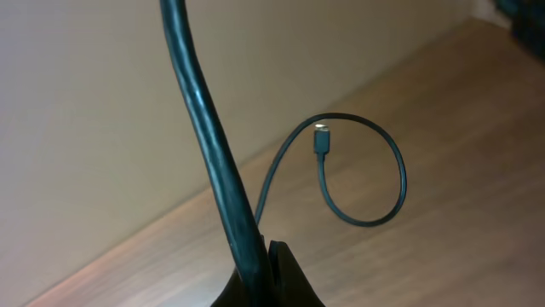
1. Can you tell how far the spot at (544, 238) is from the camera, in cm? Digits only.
29.3
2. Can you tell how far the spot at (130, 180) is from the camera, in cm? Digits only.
52.4
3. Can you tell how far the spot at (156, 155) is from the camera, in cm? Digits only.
50.4
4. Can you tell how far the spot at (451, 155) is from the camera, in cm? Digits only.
38.0
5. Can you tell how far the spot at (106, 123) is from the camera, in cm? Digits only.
44.3
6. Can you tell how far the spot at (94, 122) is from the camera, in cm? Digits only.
43.6
